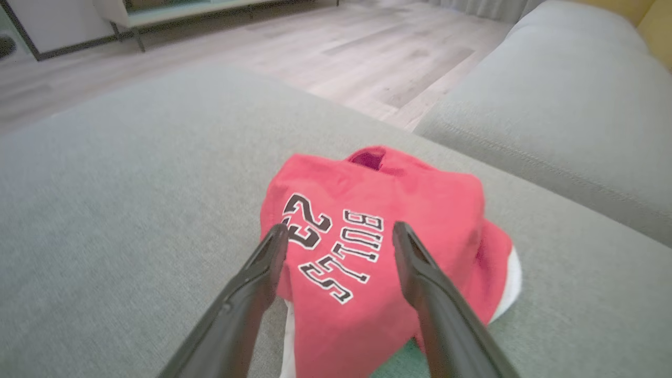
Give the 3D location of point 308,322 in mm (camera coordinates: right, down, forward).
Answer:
(-12, 47, 107)

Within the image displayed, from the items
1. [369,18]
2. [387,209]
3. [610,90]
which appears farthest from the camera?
[369,18]

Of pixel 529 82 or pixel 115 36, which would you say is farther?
pixel 115 36

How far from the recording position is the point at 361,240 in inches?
5.52

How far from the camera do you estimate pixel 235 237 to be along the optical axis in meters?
0.21

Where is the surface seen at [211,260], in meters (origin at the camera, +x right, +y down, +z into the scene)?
(-0.097, 0.039, 0.199)

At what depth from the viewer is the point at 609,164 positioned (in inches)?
14.83

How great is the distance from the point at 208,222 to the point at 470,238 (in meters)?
0.20

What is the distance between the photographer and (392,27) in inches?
83.14

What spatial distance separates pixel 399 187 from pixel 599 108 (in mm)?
564

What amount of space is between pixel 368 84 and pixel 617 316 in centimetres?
136.6

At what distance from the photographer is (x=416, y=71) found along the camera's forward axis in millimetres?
1485

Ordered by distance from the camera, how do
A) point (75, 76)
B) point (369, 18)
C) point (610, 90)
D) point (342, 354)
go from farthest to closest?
point (369, 18) > point (75, 76) > point (610, 90) > point (342, 354)

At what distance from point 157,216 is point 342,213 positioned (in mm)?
179

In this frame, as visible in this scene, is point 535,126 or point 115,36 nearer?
point 535,126

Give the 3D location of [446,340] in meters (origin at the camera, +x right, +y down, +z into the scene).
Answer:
(0.026, 0.031, 0.061)

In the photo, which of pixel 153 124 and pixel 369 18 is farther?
pixel 369 18

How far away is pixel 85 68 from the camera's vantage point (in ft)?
4.44

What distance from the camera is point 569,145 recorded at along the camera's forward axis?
40.0cm

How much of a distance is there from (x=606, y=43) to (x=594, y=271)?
114.8cm

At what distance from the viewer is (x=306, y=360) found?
105mm

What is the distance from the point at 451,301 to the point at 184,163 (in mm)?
292

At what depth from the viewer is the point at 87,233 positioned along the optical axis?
216 millimetres
